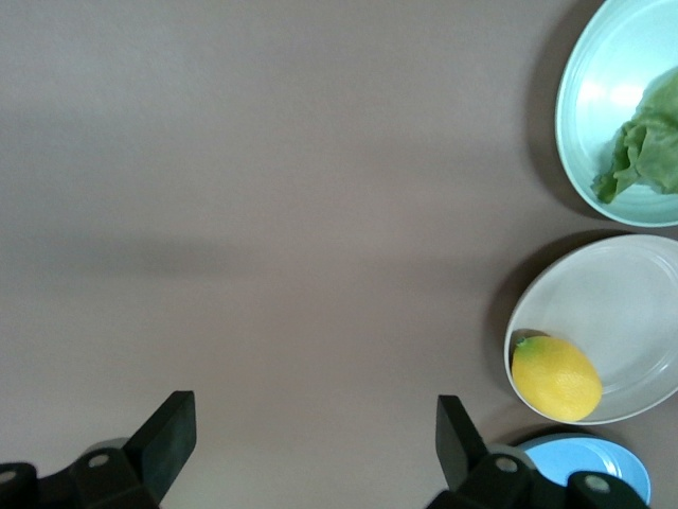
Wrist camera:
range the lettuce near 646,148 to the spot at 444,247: 0.18 m
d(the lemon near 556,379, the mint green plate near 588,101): 0.23 m
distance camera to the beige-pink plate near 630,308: 0.38 m
